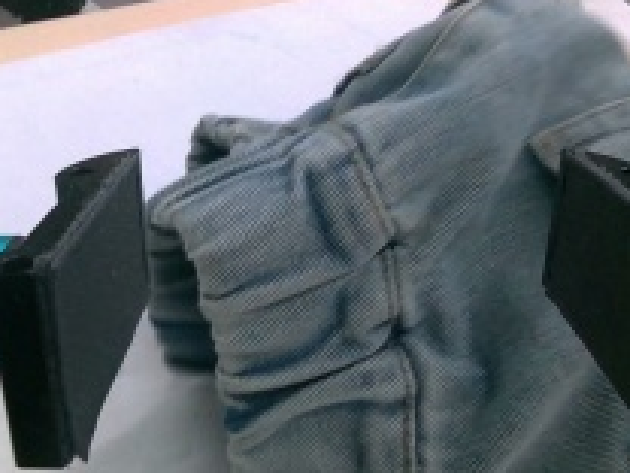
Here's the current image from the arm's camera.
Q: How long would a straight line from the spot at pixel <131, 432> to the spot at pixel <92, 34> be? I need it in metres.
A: approximately 0.291 m
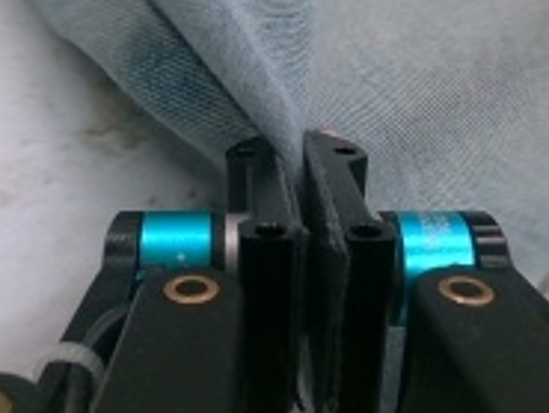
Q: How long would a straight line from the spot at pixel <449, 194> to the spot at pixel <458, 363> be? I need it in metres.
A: approximately 0.087 m
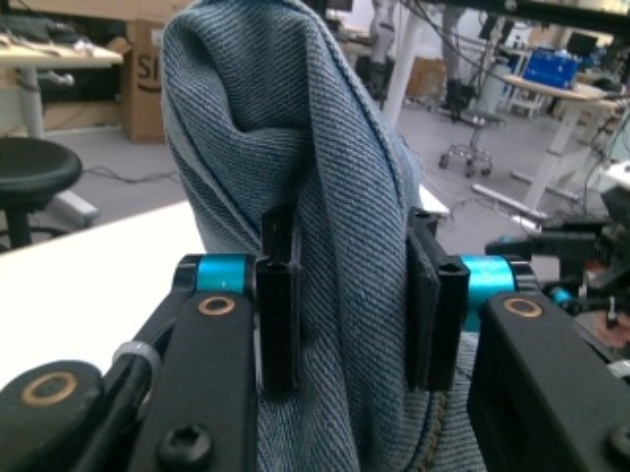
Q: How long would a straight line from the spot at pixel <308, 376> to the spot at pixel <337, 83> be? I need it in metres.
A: approximately 0.063 m
